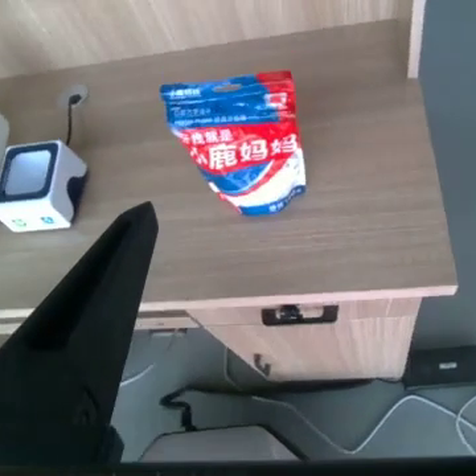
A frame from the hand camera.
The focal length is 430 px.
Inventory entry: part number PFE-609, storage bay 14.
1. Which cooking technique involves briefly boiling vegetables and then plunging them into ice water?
Blanching
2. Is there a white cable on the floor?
Yes, a white cable runs along the floor.
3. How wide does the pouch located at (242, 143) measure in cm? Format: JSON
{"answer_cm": 13.0}
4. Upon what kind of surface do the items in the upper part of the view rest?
They rest on a desk with a brownish wood-grain top.
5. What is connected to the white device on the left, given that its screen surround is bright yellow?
A dark cable; the screen surround is black.
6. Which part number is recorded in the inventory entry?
PFE-609
